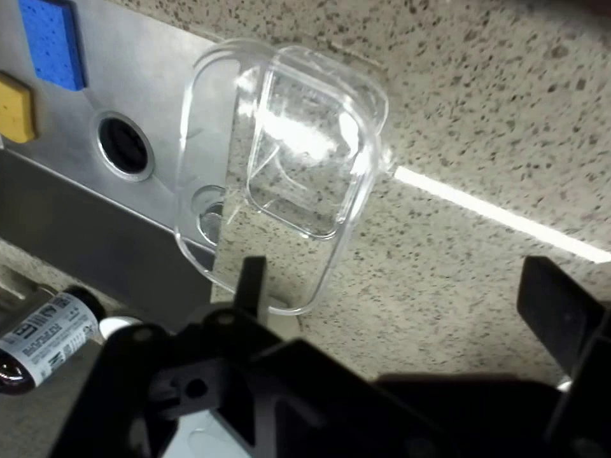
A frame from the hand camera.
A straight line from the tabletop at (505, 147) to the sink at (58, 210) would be 67.8 cm long.
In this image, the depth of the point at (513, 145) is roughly 30.4 cm.
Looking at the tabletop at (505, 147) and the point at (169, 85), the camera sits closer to the tabletop at (505, 147).
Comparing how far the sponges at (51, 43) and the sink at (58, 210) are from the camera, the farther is the sink.
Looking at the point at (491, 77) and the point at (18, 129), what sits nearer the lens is the point at (491, 77).
